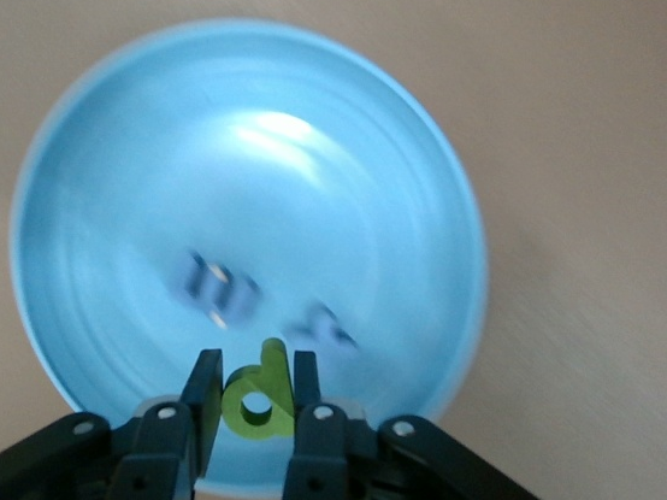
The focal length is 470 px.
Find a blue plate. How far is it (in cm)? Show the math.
Pixel: (112, 142)
Edge pixels: (12, 223), (479, 220)
Size in pixels = √((479 − 12)² + (223 − 220)²) = 467 px
True size ≈ 19.4 cm
Distance = focal length × true size ÷ size in pixels = 470 × 19.4 ÷ 467 = 19.5 cm
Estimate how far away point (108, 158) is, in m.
0.209
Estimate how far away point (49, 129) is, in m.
0.195
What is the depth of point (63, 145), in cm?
20.0
